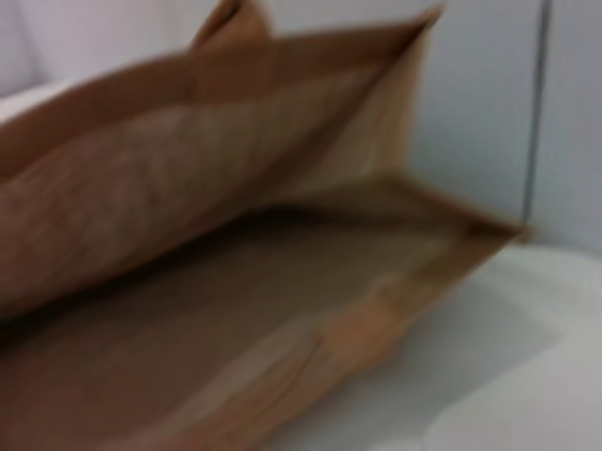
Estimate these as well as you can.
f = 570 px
Of the two, the spot at pixel (456, 330) and the spot at pixel (2, 108), which is closest to the camera?
the spot at pixel (456, 330)
What distance separates the spot at pixel (547, 290) from the camera, in cm?
36.5 cm
So how far away from us is the spot at pixel (483, 88) in this picture, in cm?
39.4 cm
What's the camera depth reading for the spot at pixel (94, 46), in cm?
75.9 cm
What's the camera's distance to the spot at pixel (428, 146), in cm?
45.1 cm
The spot at pixel (509, 91) is how far from the camera, in cm?
38.2 cm
